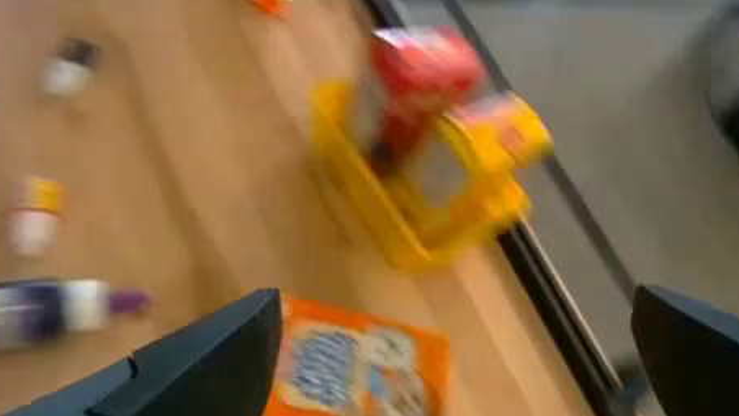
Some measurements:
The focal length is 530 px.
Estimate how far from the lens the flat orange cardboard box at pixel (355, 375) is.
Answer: 30.7 centimetres
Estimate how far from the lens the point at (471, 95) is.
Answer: 36.2 centimetres
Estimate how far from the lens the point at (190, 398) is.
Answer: 7.3 centimetres
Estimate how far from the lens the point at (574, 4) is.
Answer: 241.7 centimetres
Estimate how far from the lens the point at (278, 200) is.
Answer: 40.1 centimetres
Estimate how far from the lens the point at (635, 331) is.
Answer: 10.3 centimetres
